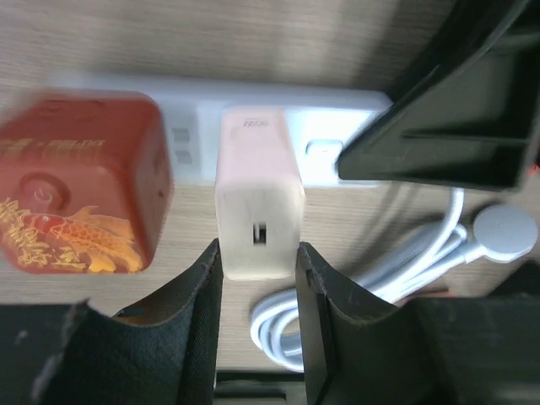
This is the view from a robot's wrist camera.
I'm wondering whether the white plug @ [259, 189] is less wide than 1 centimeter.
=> Nope.
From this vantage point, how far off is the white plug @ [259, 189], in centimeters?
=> About 11.2 centimeters from the camera.
